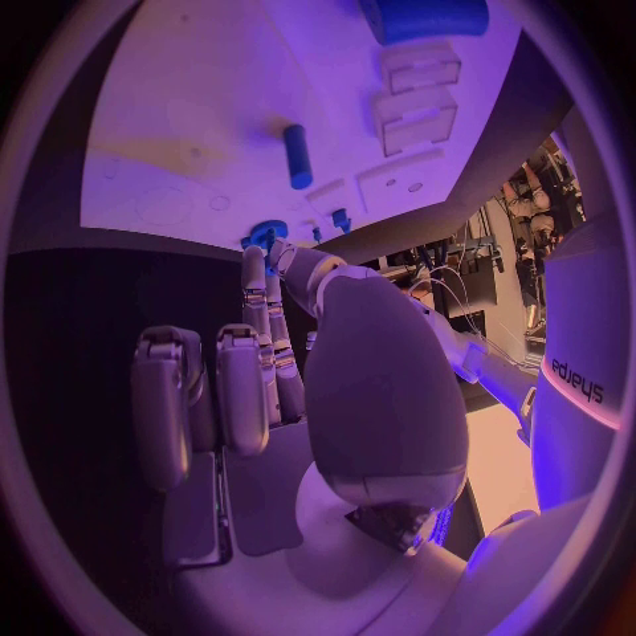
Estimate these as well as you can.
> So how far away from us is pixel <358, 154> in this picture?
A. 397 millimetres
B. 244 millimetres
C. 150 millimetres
C. 150 millimetres
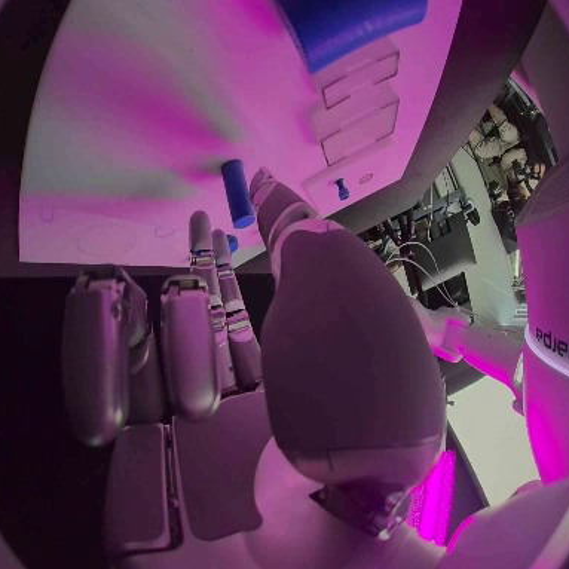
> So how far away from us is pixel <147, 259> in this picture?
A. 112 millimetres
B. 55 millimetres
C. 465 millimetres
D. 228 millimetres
D. 228 millimetres
